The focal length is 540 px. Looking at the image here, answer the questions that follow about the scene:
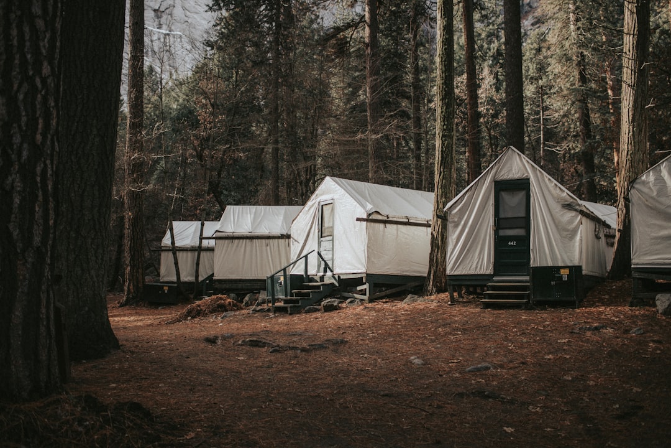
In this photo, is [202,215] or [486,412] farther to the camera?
[202,215]

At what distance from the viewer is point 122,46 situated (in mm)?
5832

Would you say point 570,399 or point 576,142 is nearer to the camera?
point 570,399

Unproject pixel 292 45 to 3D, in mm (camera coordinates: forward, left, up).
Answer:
(22891, 1807, 7557)

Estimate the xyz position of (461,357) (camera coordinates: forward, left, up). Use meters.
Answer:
(6.29, -1.47, -1.55)

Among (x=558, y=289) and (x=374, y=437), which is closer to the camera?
(x=374, y=437)

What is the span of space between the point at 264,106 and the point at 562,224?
57.3 ft

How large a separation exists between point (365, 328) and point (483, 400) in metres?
4.17

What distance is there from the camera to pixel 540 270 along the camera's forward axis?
9.29 m

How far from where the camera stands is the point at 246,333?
323 inches

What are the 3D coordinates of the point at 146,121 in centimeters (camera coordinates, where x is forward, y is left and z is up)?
(2859, 1000, 545)

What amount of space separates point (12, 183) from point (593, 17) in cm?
2086

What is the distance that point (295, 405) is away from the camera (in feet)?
13.9

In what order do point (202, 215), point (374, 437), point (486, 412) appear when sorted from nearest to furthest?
point (374, 437) → point (486, 412) → point (202, 215)

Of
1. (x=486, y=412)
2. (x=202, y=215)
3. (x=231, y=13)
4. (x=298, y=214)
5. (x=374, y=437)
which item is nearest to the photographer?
(x=374, y=437)

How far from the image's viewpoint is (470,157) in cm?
1612

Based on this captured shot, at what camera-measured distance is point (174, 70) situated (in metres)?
18.4

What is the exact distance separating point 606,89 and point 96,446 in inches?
804

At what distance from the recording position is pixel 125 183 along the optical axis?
49.7 feet

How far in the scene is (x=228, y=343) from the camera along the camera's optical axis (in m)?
7.34

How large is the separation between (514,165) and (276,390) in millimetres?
7661

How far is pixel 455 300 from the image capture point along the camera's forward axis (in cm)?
1057

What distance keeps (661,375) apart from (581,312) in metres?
3.65
